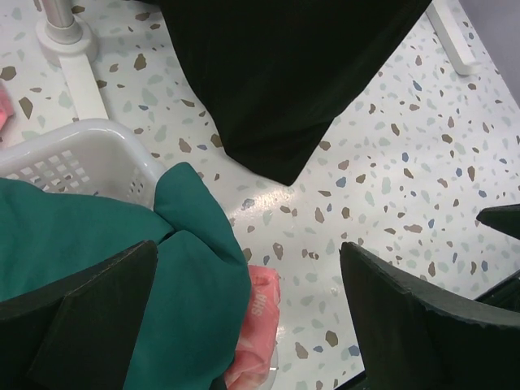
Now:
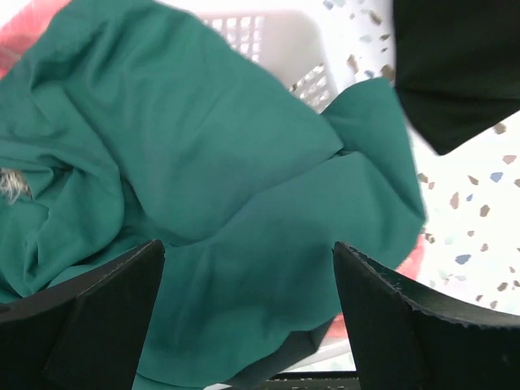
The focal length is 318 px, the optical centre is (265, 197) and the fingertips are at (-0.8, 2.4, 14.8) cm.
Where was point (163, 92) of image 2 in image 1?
out of view
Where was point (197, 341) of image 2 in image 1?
out of view
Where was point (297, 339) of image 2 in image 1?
out of view
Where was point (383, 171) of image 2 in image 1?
[203, 239]
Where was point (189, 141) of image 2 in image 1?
[21, 286]
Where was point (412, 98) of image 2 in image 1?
[242, 153]
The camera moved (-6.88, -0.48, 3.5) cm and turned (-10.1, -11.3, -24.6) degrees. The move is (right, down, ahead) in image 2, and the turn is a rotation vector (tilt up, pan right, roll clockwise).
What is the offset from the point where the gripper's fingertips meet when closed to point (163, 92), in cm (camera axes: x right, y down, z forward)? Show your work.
Match in image 1: out of view, so can't triangulate
Estimated depth ≈ 19.7 cm
Right of the camera = (x − centre x) × depth ÷ focal length = (163 − 265) × 19.7 ÷ 318 = -6.3 cm
Down from the camera = (y − centre y) × depth ÷ focal length = (92 − 197) × 19.7 ÷ 318 = -6.5 cm
Offset = (right, down, depth) − fingertips = (-6.3, -6.5, 19.7) − (-0.8, 2.4, 14.8) = (-5.5, -8.9, 4.9) cm
Between the fingers? no
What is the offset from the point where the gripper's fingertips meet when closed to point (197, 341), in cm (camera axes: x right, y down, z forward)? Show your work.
Match in image 1: out of view, so can't triangulate
Estimated depth ≈ 18.6 cm
Right of the camera = (x − centre x) × depth ÷ focal length = (197 − 265) × 18.6 ÷ 318 = -4.0 cm
Down from the camera = (y − centre y) × depth ÷ focal length = (341 − 197) × 18.6 ÷ 318 = 8.4 cm
Offset = (right, down, depth) − fingertips = (-4.0, 8.4, 18.6) − (-0.8, 2.4, 14.8) = (-3.2, 6.0, 3.8) cm
Between the fingers? no
